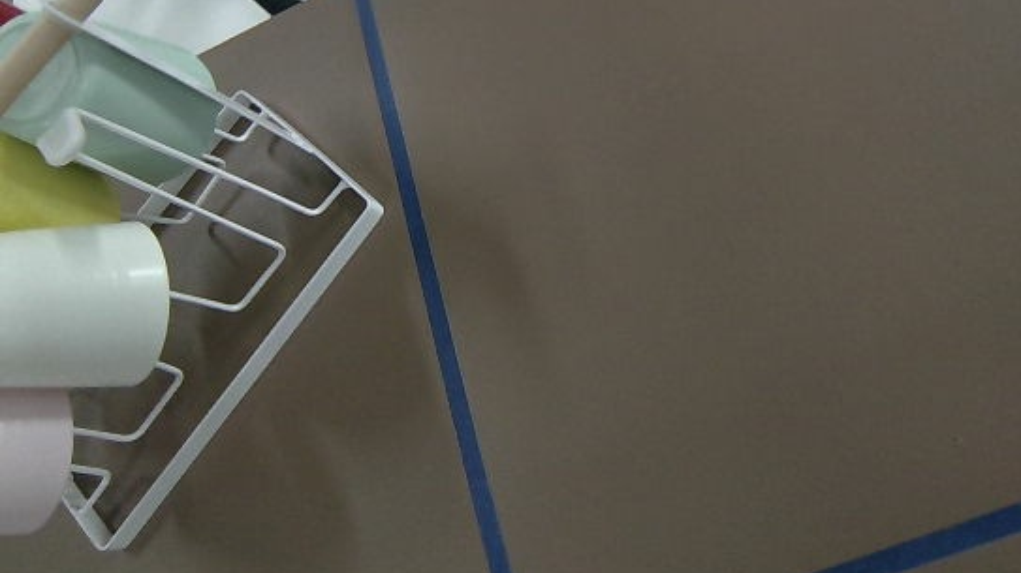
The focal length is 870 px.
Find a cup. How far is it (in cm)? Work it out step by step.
Pixel: (85, 297)
Edge pixels: (84, 228), (84, 386)
Apparent size = 386 - 228 = 158 px
Real size ≈ 6.8 cm
Distance from the camera = focal length * real size / apparent size = 870 * 6.8 / 158 = 37.4 cm
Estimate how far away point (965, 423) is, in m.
0.355
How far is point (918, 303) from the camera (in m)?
0.375
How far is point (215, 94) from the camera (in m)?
0.430
